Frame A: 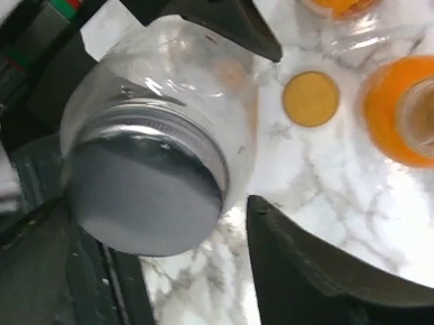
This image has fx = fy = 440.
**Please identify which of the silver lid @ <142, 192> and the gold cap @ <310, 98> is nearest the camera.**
the silver lid

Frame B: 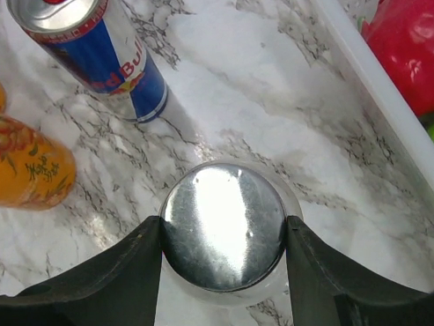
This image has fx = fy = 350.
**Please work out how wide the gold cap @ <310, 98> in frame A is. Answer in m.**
0.038 metres

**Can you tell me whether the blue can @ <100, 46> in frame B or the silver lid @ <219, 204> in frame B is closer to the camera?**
the silver lid

